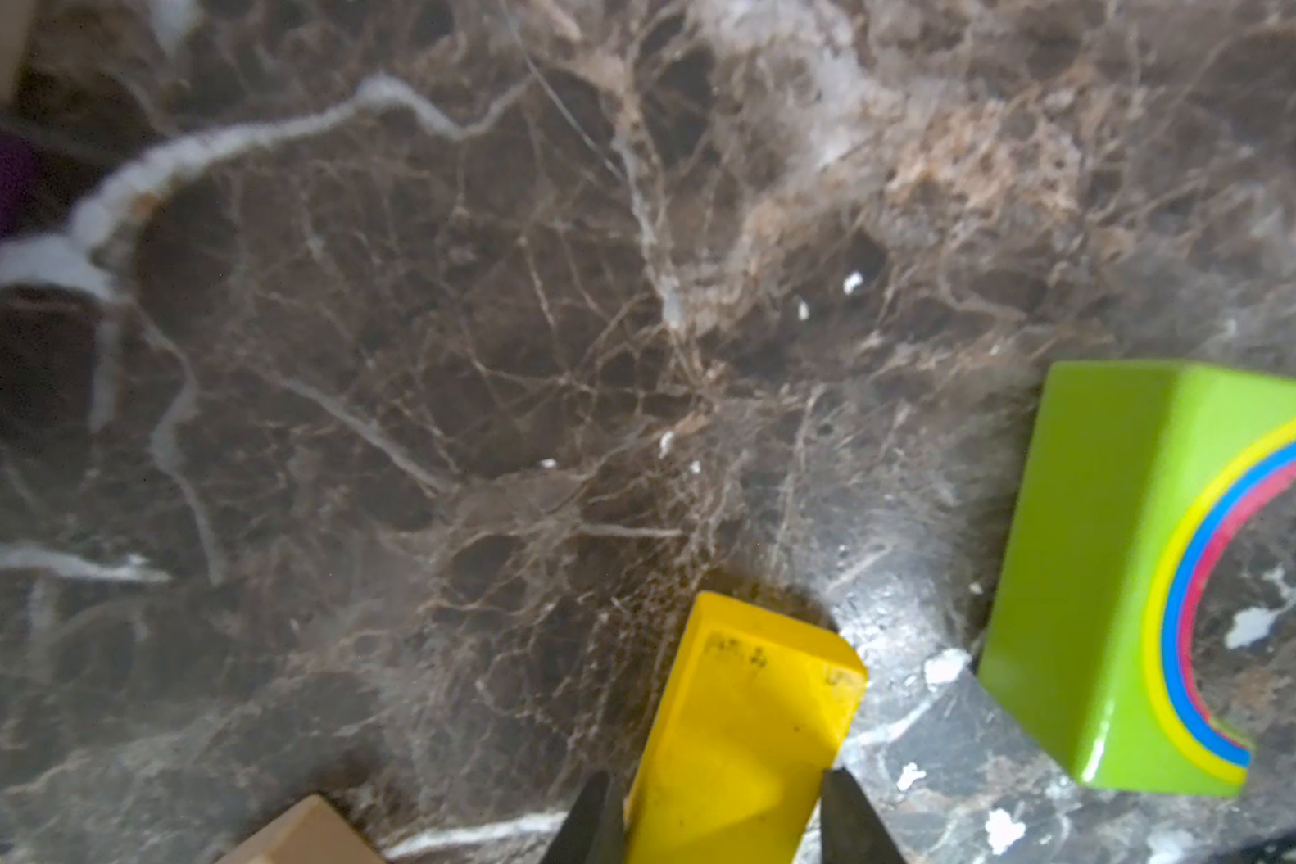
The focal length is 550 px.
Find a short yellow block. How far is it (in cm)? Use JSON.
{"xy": [766, 684], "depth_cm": 8.8}
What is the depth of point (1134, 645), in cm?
7.6
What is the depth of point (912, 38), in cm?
8.5
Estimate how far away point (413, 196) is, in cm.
8.5
